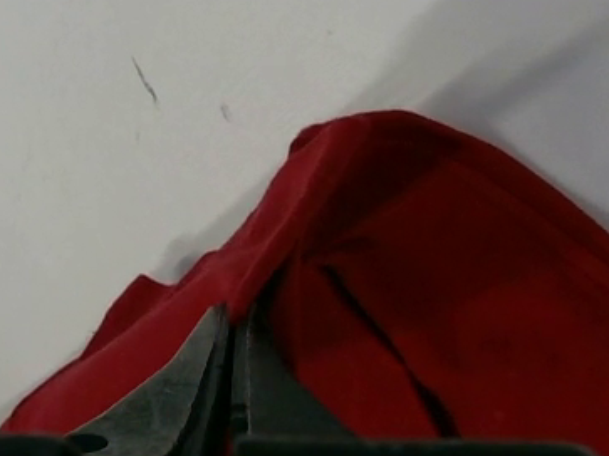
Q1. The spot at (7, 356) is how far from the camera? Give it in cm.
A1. 39.4 cm

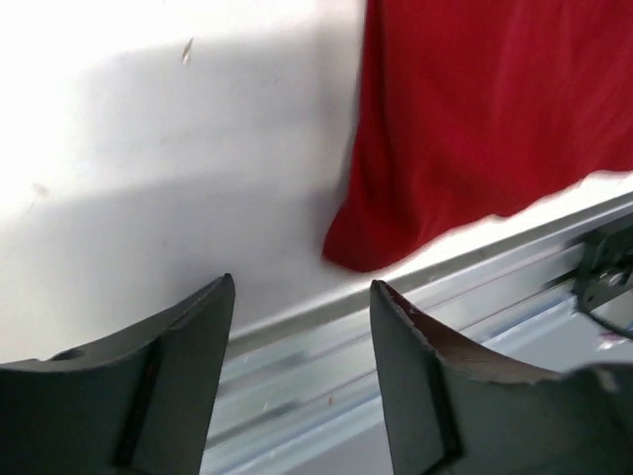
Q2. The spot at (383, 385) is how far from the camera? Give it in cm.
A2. 11.6 cm

